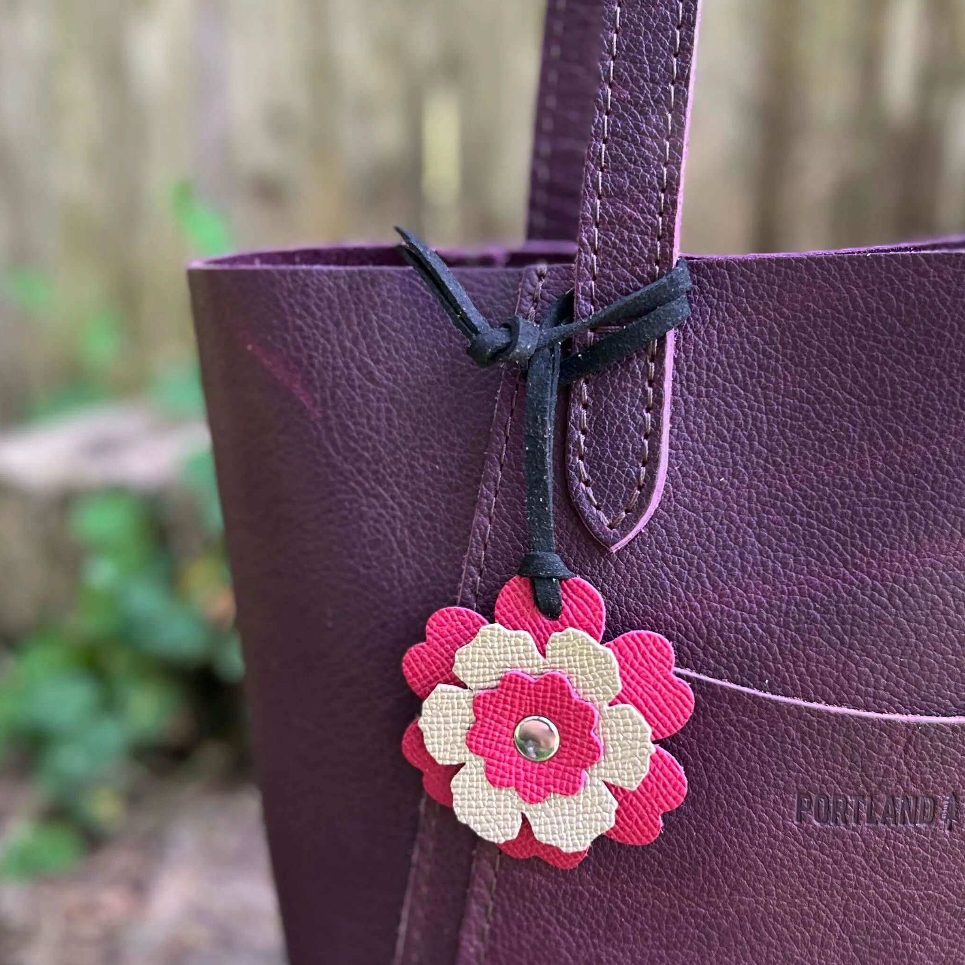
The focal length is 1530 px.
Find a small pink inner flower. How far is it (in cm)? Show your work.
Pixel: (511, 741)
Edge pixels: (475, 694), (587, 772)
Size in the image = √((587 - 475)² + (772 - 694)²) = 136 px
Actual size ≈ 3.2 cm
Distance from the camera = focal length × actual size / size in the image = 1530 × 3.2 / 136 = 36.0 cm
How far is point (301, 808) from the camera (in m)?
0.405
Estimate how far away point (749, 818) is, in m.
0.366
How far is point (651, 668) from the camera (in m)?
0.355
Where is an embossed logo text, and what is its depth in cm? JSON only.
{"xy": [945, 810], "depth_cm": 36.3}
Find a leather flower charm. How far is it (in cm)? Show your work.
Pixel: (546, 724)
Edge pixels: (418, 645), (680, 804)
Size in the image = √((680 - 418)² + (804 - 645)²) = 306 px
Actual size ≈ 7.2 cm
Distance from the camera = focal length × actual size / size in the image = 1530 × 7.2 / 306 = 36.0 cm
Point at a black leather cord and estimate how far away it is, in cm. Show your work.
Pixel: (550, 378)
Edge pixels: (542, 614), (565, 295)
Size in the image = √((565 - 542)² + (614 - 295)²) = 320 px
Actual size ≈ 7.4 cm
Distance from the camera = focal length × actual size / size in the image = 1530 × 7.4 / 320 = 35.4 cm
